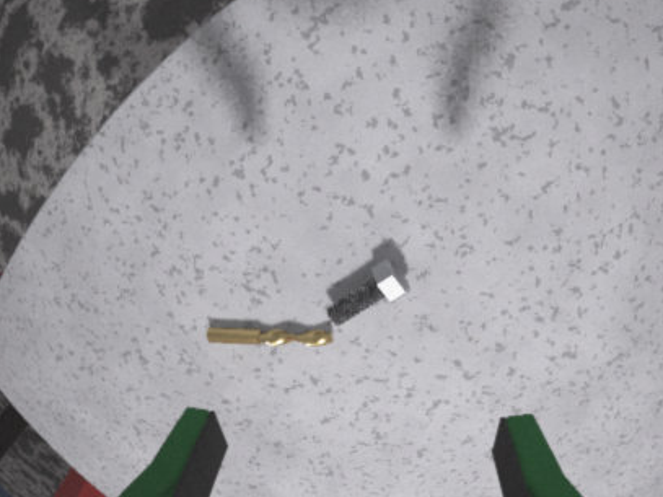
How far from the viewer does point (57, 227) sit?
0.723ft

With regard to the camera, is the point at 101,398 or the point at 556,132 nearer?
the point at 556,132

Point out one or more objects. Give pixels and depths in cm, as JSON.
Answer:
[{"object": "bolt", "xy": [370, 292], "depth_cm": 19.2}]

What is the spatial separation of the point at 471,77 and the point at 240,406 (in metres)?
0.24

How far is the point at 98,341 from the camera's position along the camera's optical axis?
24.9cm

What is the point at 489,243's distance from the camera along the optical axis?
0.19 m

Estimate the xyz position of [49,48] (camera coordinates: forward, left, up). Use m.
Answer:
(0.976, 0.992, 0.654)

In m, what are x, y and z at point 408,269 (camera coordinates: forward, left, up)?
(0.200, -0.040, -0.011)

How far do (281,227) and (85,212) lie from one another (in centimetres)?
13.1

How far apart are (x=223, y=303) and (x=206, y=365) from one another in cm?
5.2

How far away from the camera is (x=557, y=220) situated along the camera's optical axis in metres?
0.18

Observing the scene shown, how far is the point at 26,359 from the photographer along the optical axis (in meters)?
0.28

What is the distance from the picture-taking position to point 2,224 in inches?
48.95

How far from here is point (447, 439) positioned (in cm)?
24.2

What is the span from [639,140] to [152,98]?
10.30 inches

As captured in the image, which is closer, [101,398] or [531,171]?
[531,171]

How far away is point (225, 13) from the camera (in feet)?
0.54
